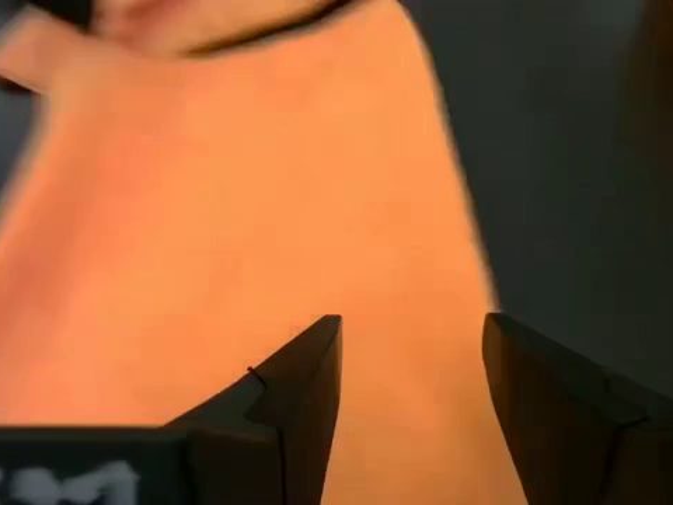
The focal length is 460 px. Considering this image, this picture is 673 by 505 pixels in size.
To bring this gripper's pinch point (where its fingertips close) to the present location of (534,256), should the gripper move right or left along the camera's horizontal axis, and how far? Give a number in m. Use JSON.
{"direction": "right", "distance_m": 0.053}

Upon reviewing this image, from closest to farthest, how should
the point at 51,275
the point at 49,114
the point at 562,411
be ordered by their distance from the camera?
the point at 562,411 < the point at 51,275 < the point at 49,114

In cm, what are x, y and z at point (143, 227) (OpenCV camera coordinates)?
(-8.5, -1.1, 20.7)

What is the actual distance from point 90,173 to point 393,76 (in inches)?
6.44

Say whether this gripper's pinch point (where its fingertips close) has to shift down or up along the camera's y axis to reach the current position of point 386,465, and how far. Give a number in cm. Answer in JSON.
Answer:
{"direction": "down", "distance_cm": 4.2}

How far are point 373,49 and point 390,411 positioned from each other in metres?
0.200

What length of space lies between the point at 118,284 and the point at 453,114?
0.546 feet

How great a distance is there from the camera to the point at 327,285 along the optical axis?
16.9cm

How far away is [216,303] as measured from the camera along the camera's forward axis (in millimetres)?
175

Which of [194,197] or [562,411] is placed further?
[194,197]

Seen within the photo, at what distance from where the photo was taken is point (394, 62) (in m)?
0.243

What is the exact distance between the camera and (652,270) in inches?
5.69

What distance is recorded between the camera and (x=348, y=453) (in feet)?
0.436

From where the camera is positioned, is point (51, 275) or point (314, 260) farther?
point (51, 275)

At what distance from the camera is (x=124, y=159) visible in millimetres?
239

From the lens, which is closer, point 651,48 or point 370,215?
point 370,215

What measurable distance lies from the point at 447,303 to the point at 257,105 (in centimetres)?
15.3

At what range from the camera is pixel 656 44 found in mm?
212

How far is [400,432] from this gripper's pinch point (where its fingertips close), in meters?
0.042

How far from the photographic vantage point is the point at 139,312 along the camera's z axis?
18.1cm

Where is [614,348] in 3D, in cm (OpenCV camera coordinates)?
(8.6, 3.0, 13.3)

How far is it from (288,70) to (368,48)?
47 millimetres

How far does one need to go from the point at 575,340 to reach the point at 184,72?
0.258 m

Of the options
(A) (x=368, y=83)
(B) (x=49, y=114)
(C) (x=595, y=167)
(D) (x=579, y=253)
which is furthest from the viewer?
(B) (x=49, y=114)

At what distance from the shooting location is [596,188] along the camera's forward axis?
16.9 centimetres

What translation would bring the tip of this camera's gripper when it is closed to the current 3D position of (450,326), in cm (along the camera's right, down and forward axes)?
(2.0, 0.5, 4.0)

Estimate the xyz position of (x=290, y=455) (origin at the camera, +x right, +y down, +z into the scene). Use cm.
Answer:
(-0.6, 2.8, 6.2)
